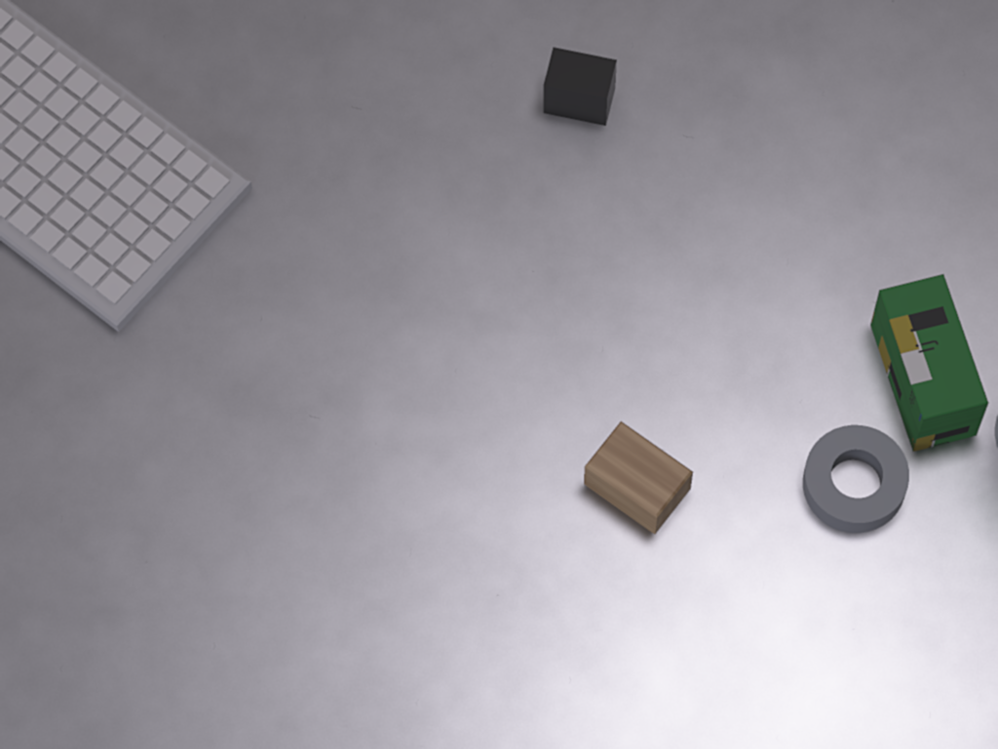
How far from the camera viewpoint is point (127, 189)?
196.5cm

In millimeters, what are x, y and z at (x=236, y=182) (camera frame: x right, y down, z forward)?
(-169, -124, 1970)

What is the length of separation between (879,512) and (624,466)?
0.159m

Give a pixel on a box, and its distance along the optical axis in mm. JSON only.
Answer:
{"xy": [928, 363], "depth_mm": 1870}

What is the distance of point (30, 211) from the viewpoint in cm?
196.1

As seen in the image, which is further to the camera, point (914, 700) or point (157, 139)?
point (157, 139)

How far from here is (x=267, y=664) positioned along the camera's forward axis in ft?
6.112

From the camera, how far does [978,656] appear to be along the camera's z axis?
1859 mm

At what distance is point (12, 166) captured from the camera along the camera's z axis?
1973 millimetres

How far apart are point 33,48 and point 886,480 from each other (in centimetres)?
62.4

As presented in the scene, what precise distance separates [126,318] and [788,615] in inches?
18.06

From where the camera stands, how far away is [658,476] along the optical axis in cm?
186.9

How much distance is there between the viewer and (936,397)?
186.1 centimetres

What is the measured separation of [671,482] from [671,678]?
119 millimetres

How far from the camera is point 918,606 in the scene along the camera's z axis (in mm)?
1872

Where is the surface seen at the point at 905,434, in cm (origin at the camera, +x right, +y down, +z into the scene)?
(25.5, 3.8, 191.4)
